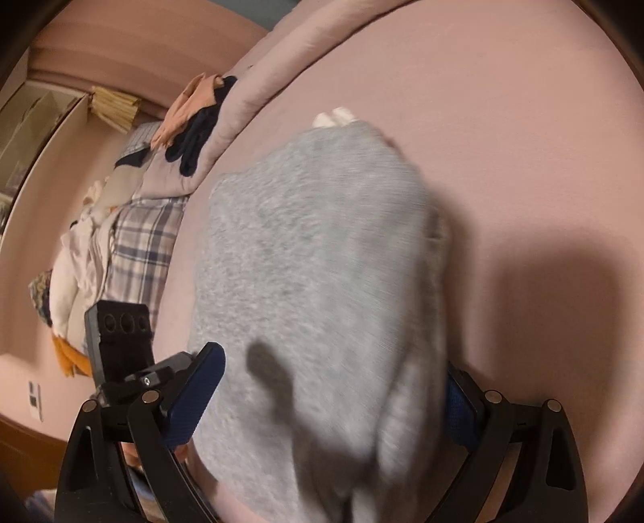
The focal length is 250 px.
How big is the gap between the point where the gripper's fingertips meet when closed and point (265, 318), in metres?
0.032

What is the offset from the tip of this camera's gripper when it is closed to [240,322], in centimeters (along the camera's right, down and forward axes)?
(-4.5, -1.0, 0.7)

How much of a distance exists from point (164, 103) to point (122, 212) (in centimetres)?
87.7

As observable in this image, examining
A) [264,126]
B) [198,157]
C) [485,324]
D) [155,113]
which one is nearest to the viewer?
[485,324]

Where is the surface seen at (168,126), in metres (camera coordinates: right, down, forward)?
(-0.443, -0.440, 0.548)

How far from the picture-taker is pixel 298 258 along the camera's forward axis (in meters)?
0.113

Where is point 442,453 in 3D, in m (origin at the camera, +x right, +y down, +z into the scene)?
(0.056, 0.080, 0.082)

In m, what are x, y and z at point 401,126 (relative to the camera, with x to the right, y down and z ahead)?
(0.062, -0.112, 0.158)

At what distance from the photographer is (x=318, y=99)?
0.283 m

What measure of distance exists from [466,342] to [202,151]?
0.802m

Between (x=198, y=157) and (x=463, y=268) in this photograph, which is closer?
(x=463, y=268)

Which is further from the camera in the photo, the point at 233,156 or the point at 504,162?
the point at 233,156

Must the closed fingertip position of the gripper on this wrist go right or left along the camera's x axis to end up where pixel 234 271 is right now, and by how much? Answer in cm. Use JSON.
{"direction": "left", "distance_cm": 5.3}

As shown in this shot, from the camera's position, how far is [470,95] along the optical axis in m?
0.115

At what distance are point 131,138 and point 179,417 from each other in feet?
5.456

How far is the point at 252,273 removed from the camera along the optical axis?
0.136 m

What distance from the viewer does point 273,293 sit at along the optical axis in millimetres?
122

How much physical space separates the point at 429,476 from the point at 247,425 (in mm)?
97

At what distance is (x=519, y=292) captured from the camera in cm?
8.1

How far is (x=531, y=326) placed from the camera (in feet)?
0.241

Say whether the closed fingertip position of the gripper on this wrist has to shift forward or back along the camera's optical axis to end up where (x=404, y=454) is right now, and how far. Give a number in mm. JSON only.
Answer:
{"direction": "back", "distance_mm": 62}

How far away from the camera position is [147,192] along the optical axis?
80.9 centimetres

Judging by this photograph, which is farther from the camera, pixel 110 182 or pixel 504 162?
pixel 110 182

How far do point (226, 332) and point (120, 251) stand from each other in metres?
0.904

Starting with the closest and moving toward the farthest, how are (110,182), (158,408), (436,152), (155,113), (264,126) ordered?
(158,408) < (436,152) < (264,126) < (110,182) < (155,113)

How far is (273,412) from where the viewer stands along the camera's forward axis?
0.343 ft

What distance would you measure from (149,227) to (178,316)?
48.6cm
